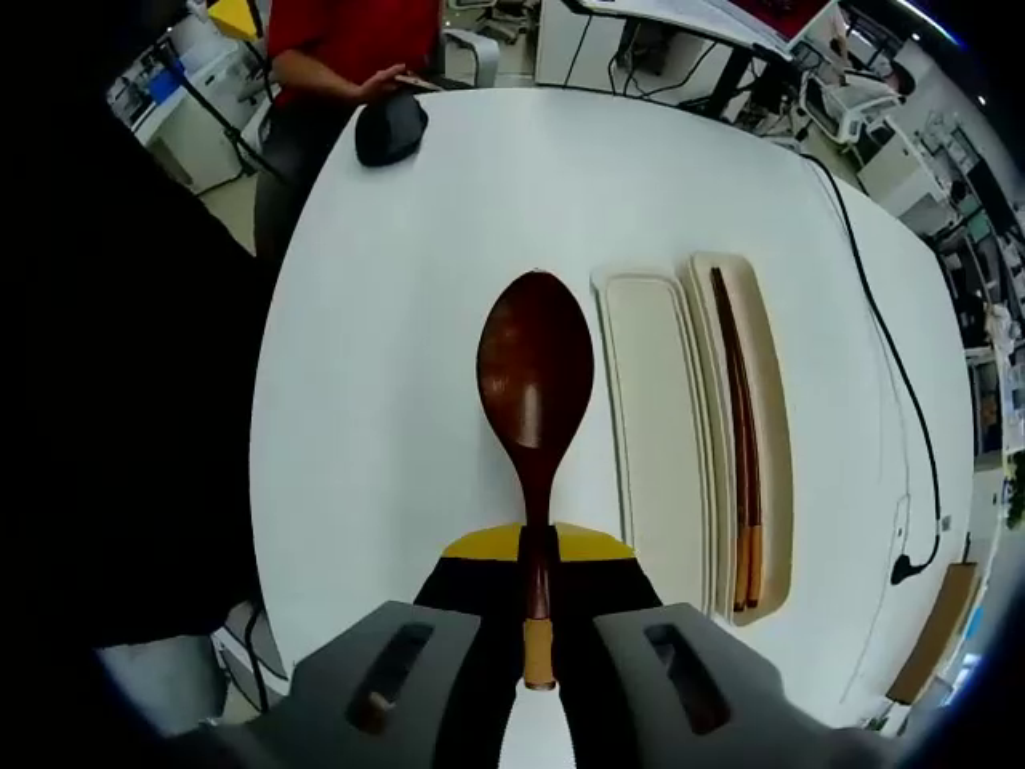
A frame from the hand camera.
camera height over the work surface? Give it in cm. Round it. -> 18 cm
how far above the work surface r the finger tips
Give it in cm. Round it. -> 4 cm
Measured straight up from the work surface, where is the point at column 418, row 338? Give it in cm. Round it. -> 0 cm
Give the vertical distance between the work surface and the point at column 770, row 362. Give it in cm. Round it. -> 2 cm
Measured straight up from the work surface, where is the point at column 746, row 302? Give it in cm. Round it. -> 2 cm
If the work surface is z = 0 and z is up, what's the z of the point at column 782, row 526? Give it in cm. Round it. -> 2 cm
